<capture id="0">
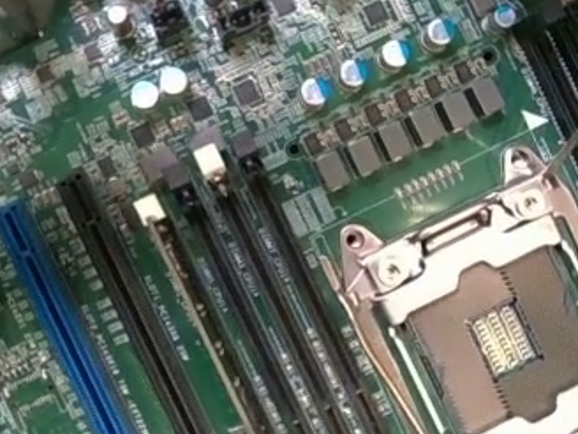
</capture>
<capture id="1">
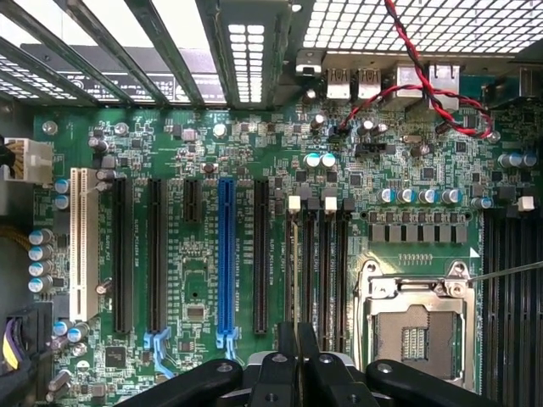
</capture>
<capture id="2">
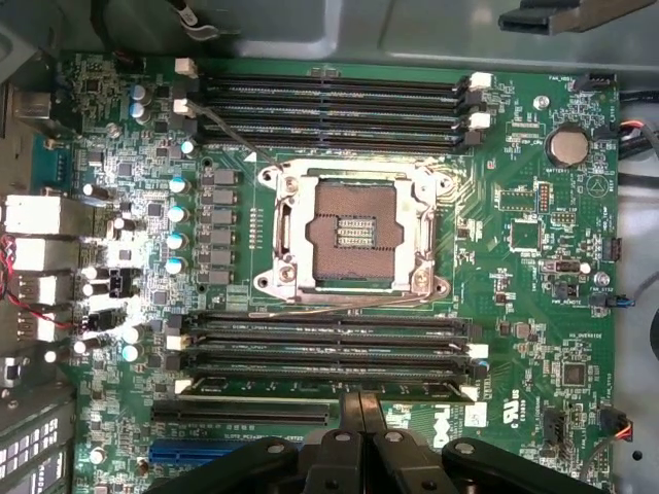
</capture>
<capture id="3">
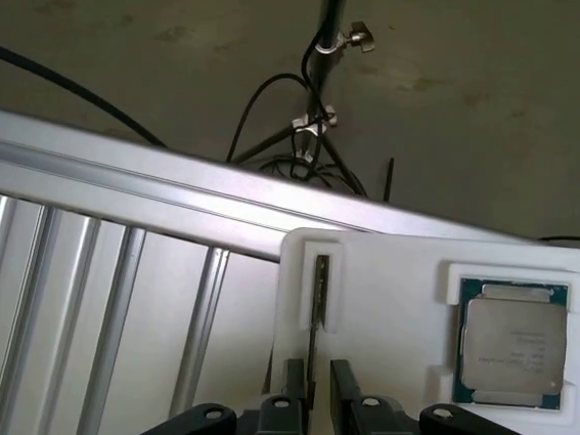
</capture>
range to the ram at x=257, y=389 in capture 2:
19.7 cm
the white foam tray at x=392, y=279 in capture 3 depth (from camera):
17.7 cm
